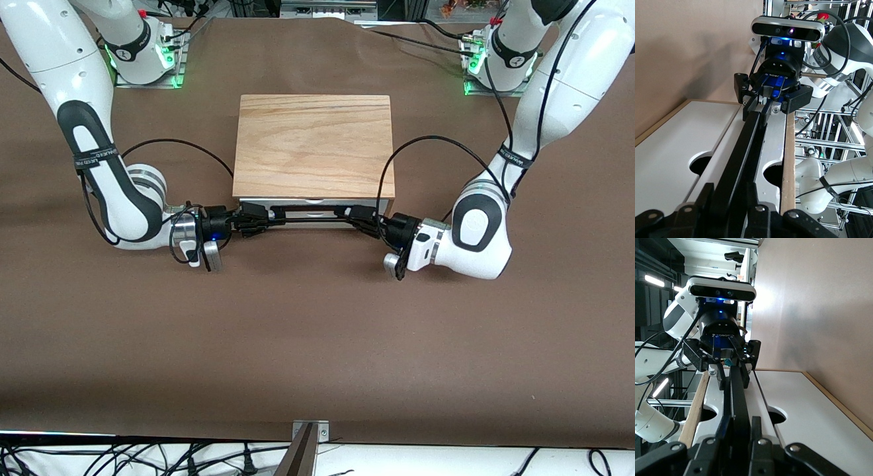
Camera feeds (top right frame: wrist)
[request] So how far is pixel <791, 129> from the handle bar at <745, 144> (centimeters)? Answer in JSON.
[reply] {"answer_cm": 10.9}
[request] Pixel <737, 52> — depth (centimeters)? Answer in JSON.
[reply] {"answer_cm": 71.9}
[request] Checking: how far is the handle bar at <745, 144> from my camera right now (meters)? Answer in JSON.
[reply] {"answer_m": 0.195}
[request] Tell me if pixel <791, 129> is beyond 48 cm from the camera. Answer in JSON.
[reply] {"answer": false}
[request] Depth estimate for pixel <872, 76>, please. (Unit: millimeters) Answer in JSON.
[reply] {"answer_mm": 449}
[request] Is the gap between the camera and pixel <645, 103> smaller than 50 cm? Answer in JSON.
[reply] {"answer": true}
